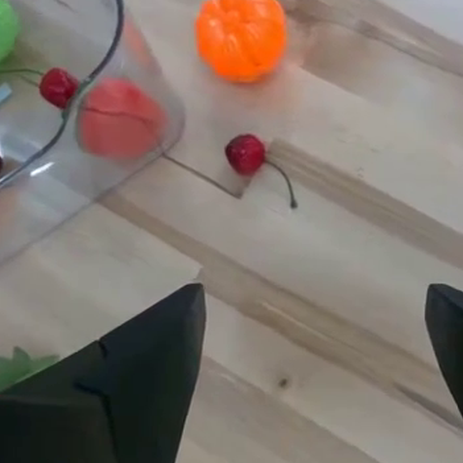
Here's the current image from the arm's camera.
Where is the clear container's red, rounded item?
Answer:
It is inside the clear container, near its side wall.
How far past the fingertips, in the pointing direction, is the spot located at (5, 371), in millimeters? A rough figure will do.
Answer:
About 100 millimetres.
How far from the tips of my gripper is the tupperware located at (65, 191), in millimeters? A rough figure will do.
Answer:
About 220 millimetres.
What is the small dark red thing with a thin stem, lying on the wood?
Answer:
A cherry
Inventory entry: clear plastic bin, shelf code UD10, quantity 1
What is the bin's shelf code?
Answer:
UD10
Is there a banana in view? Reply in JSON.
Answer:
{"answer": "no"}
